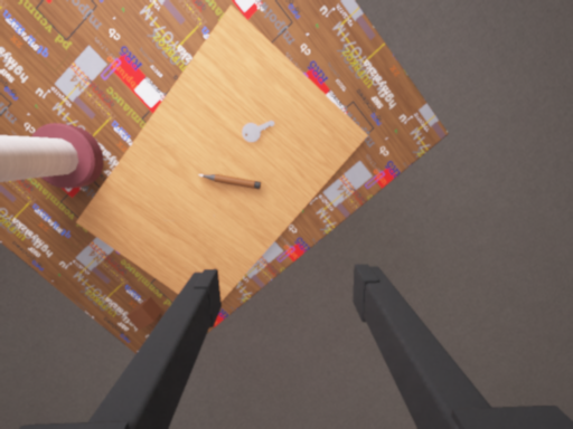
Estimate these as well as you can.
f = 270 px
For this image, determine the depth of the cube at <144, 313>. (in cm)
42.0 centimeters.
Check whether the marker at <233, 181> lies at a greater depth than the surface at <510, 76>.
No.
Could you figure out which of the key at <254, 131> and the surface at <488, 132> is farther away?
The surface at <488, 132>.
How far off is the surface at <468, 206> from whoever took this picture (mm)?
1192 millimeters.
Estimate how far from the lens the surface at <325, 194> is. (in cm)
41.6 centimeters.
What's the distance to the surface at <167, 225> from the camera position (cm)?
41.8 centimeters.
